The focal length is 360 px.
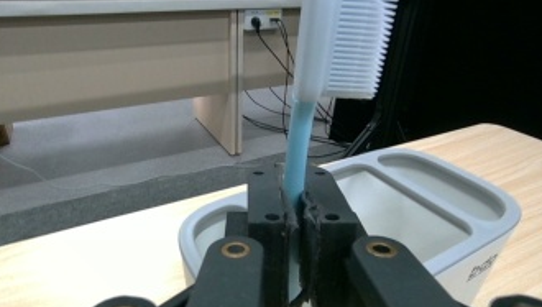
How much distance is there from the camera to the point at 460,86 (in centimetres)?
121.4

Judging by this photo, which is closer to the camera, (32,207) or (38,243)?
(38,243)

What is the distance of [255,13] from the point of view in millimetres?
1469

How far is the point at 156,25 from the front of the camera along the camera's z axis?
4.352 ft

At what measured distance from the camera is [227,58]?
153.3 cm

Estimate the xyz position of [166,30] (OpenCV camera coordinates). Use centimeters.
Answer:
(-39.6, -46.6, 135.2)

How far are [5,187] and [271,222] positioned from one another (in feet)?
5.801

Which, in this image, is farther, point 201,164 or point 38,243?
point 201,164

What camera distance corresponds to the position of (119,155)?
175.4cm

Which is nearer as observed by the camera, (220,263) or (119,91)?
(220,263)

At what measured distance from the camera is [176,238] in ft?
0.983

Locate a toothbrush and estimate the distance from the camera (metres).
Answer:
[296,160], 0.092 metres

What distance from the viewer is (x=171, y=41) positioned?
138.1 centimetres

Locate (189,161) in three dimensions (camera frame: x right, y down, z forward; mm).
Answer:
(-396, 41, 1719)

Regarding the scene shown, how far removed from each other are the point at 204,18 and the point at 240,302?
1476 millimetres

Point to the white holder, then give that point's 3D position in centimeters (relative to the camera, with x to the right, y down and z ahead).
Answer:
[436,217], at (7.6, 3.0, 16.6)

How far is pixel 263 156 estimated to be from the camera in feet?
5.895

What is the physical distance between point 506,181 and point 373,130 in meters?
1.068
